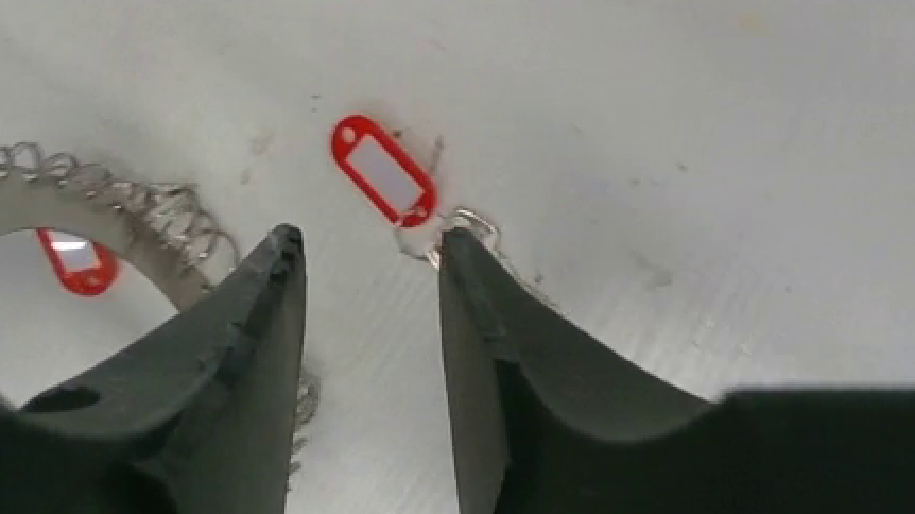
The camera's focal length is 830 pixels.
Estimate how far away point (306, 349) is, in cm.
30.1
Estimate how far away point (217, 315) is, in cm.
10.1
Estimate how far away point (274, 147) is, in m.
0.32
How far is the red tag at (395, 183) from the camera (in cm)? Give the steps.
True size ~ 4.9 cm
Endpoints: (337, 125), (430, 218)
Size in pixels = sqrt((430 - 337)**2 + (218 - 125)**2) = 132 px
Depth = focal length * true size / size in pixels = 830 * 4.9 / 132 = 30.8 cm
